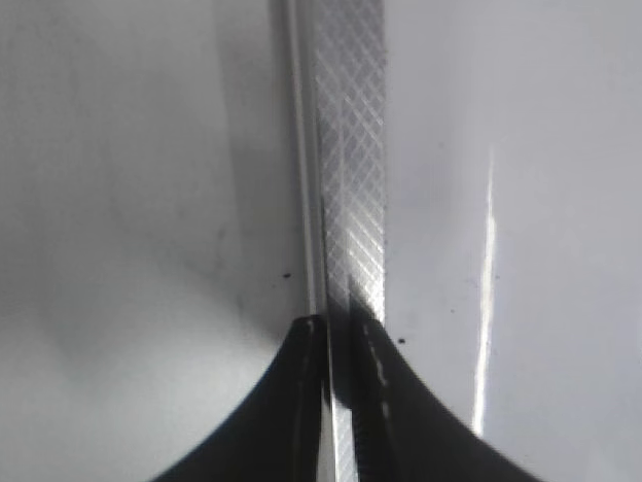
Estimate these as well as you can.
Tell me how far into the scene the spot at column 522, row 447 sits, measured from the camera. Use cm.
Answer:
15.9
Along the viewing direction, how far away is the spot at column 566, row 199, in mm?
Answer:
129
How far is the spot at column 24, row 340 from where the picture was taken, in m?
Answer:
0.103
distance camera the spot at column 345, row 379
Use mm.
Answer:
119
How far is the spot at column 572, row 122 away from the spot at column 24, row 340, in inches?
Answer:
5.1
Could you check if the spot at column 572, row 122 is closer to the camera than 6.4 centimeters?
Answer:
Nope.
